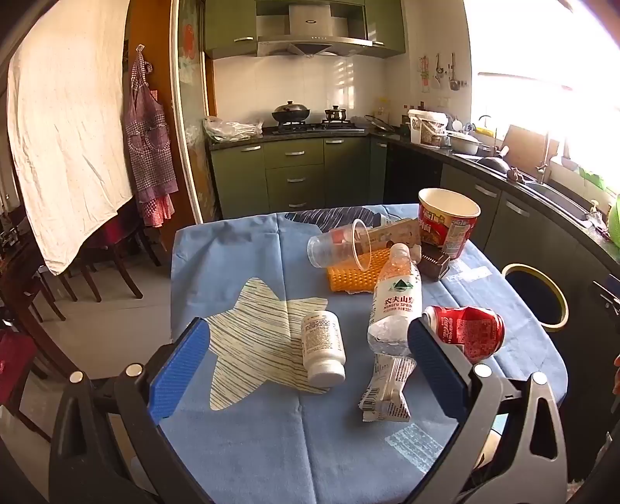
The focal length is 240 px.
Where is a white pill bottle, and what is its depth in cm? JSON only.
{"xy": [321, 338], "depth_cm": 24.3}
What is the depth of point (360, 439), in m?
0.181
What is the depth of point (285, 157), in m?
1.713
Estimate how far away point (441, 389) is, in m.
0.067
